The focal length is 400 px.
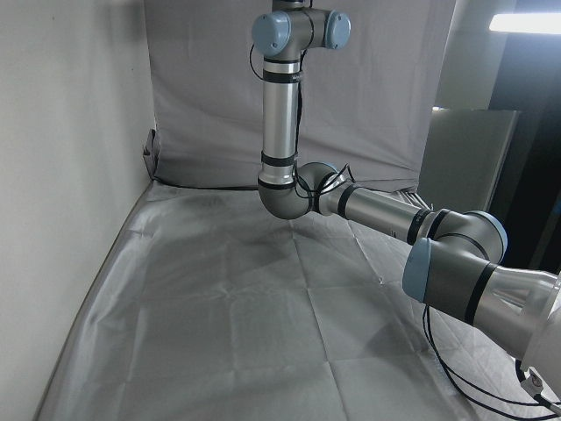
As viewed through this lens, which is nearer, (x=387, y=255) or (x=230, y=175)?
(x=387, y=255)

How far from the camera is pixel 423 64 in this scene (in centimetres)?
130.6

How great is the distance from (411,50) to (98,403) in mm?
1257

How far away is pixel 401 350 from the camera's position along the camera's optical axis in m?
0.79

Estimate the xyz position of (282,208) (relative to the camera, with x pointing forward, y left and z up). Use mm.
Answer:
(974, -2, 5)

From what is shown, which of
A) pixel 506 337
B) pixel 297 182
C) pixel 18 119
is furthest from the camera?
pixel 297 182

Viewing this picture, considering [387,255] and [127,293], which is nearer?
[127,293]

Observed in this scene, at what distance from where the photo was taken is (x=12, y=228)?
55.6 centimetres

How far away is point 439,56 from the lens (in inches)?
51.06

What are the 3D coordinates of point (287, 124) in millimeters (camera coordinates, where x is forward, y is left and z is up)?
(872, -11, 186)

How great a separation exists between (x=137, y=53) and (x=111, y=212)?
1.604 ft

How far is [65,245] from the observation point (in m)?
0.72

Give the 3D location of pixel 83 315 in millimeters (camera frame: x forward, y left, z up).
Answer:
(778, 382, -202)

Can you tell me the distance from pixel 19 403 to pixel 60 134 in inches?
16.70

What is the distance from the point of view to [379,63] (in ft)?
4.26

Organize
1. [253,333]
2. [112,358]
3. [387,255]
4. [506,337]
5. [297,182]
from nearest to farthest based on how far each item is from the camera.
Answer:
[506,337] < [112,358] < [253,333] < [297,182] < [387,255]

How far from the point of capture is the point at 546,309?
596 millimetres

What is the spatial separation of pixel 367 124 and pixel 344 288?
0.66 m

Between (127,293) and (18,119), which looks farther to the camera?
(127,293)

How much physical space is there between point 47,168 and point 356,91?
977 millimetres

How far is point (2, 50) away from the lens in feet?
1.74

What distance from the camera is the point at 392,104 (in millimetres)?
1355

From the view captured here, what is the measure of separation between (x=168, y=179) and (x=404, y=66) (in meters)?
0.86
